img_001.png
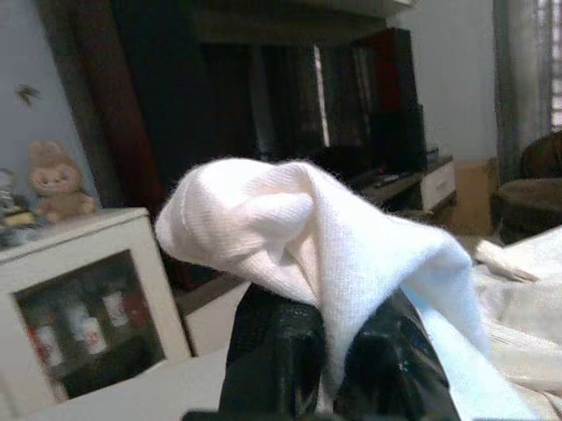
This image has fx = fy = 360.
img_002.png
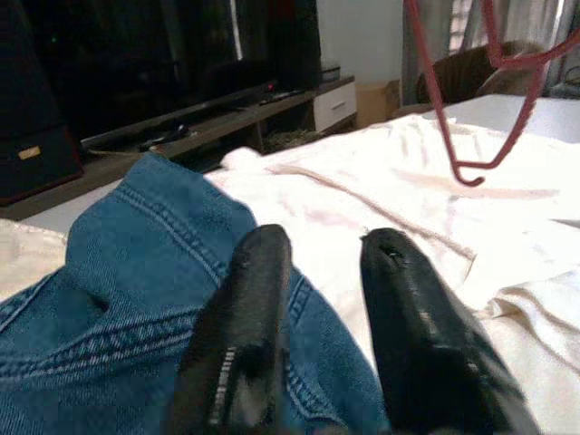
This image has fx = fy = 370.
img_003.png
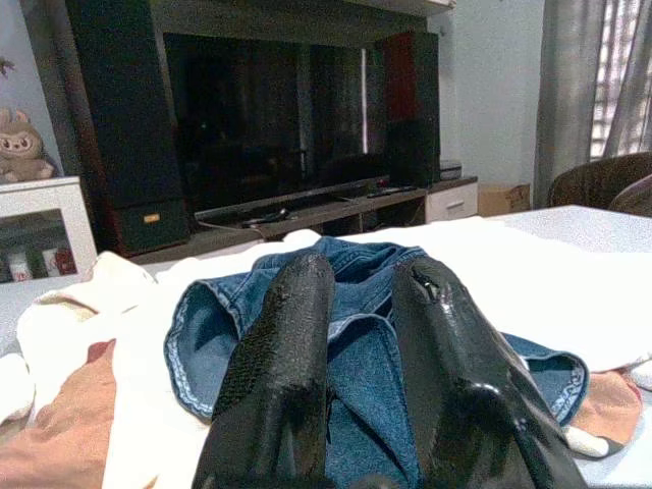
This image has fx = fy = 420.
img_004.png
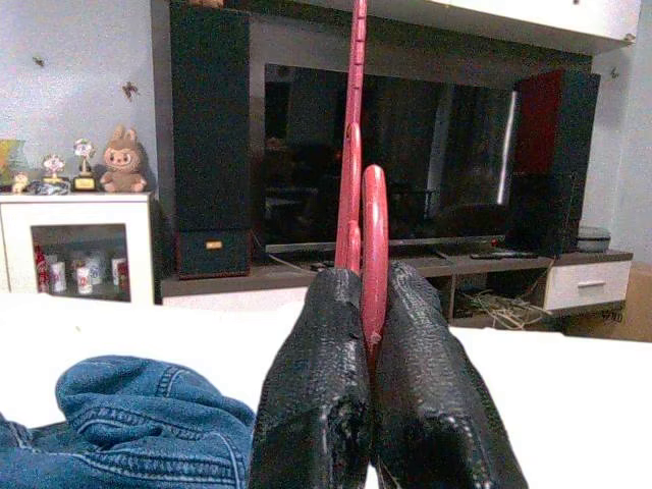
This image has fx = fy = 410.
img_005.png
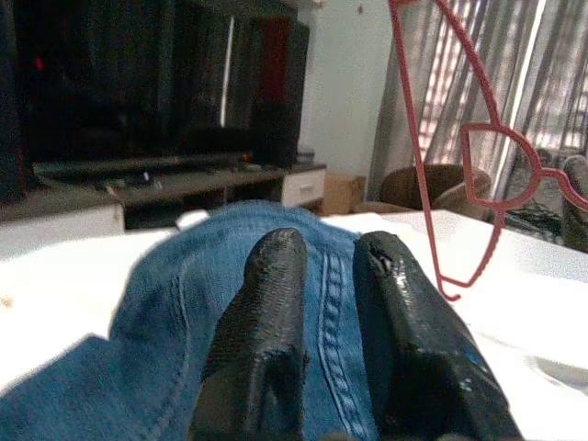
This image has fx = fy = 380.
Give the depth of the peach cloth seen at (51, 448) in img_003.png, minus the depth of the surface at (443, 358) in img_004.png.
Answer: 175 millimetres
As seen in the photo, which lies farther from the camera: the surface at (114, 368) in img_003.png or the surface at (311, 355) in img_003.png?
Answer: the surface at (114, 368) in img_003.png
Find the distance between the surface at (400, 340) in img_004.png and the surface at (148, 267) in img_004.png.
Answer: around 1280 millimetres
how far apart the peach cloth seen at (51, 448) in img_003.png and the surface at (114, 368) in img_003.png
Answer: around 85 millimetres
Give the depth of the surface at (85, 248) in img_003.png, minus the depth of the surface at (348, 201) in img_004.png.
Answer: 1086 millimetres
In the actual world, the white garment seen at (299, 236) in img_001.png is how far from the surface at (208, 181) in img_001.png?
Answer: around 22 millimetres
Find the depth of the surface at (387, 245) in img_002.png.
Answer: around 82 millimetres
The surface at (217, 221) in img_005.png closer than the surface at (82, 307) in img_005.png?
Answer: yes
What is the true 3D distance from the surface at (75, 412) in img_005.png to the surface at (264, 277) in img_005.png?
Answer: around 118 millimetres
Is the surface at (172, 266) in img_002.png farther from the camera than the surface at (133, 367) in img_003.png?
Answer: no
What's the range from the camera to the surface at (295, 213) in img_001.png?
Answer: around 68 millimetres
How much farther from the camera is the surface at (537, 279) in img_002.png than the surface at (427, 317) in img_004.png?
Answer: 170 millimetres
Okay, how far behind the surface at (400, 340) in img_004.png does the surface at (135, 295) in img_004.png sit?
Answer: around 1151 millimetres
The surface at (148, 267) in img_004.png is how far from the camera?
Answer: around 1221 millimetres
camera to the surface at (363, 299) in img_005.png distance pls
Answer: around 82 millimetres
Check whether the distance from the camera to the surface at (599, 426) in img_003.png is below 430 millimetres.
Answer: yes
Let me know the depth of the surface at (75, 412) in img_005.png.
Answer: around 138 millimetres
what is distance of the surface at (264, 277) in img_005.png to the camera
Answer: around 72 millimetres
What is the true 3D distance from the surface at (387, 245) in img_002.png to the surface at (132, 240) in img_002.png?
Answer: around 111 millimetres
